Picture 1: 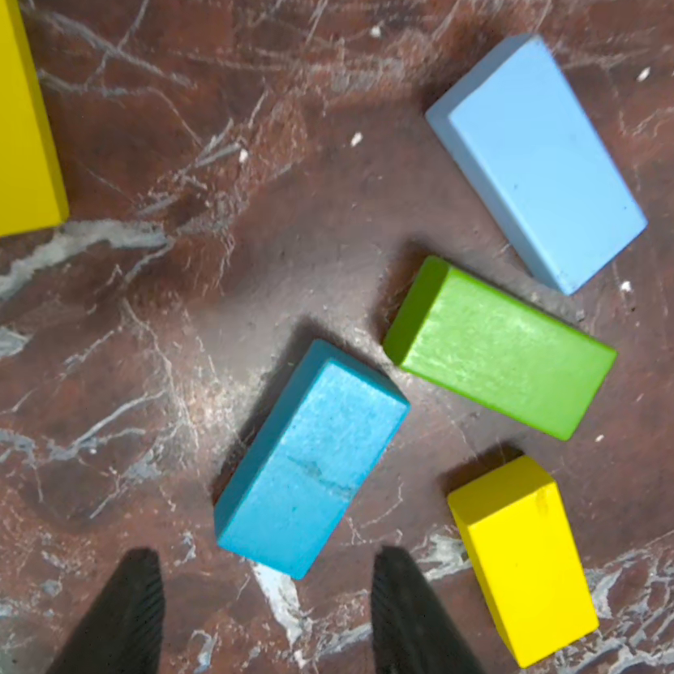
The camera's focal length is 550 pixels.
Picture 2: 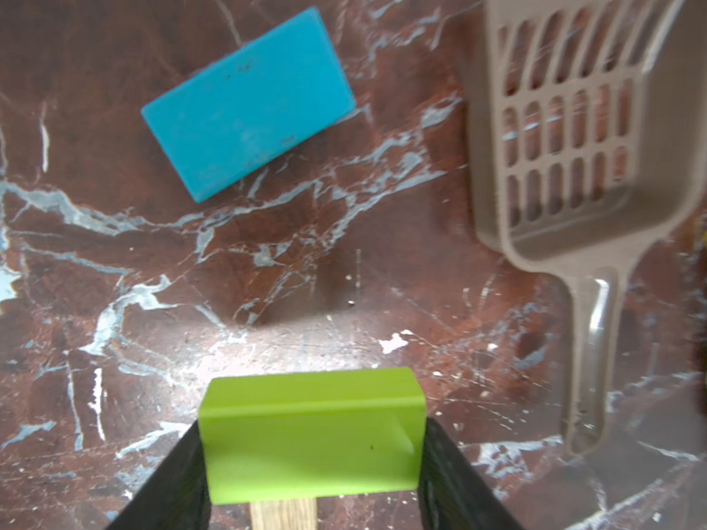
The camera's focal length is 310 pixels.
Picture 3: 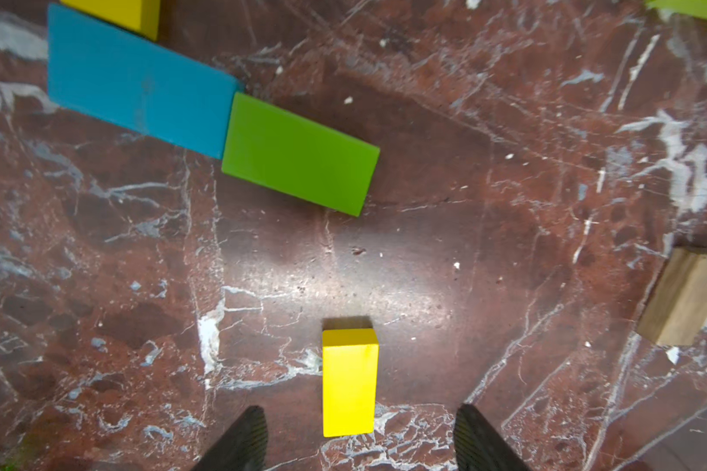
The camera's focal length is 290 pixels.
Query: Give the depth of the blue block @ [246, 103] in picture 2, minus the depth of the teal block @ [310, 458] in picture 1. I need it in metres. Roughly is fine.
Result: -0.05 m.
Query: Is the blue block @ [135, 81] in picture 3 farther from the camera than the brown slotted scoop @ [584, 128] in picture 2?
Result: Nope.
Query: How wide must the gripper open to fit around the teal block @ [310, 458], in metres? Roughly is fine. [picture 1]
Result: 0.03 m.
